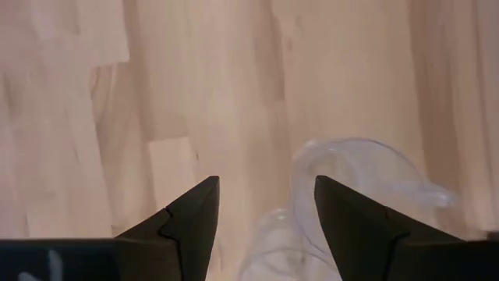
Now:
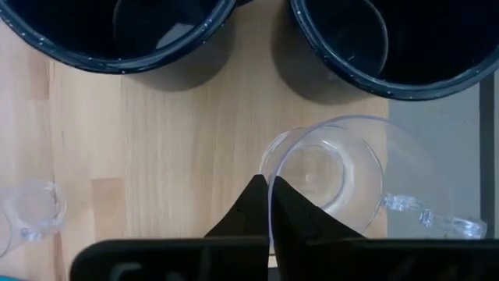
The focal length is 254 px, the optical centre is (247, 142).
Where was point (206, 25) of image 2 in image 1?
out of view
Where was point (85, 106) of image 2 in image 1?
[338, 104]
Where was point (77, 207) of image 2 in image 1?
hidden
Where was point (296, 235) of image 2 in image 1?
on the gripper
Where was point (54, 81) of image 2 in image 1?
[290, 73]
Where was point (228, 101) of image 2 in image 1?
out of view
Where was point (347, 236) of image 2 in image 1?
on the gripper
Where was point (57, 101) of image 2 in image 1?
[297, 102]
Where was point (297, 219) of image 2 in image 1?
on the gripper
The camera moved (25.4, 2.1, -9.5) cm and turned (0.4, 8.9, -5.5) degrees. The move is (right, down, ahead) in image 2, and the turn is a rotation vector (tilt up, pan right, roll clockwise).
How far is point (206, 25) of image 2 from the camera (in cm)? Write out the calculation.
In image 1: out of view, so can't triangulate
Depth by eye ≈ 9.3 cm
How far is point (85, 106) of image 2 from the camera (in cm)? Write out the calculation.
In image 1: (338, 104)
Lens distortion: small
With the camera's turn undone = (338, 104) rotated by (-0.4, -8.9, 5.5) degrees = (298, 114)
Parallax in x = 298 − 85 = 213 px
Pixels from centre = 298 − 247 = 51 px
Depth = (focal length × move right − pixels from centre × move ahead) ÷ parallax = (254 × 25.4 − 51 × (-9.5)) ÷ 213 = (6451.6 − (-484.5)) ÷ 213 = 6936.1 ÷ 213 = 32.6 cm
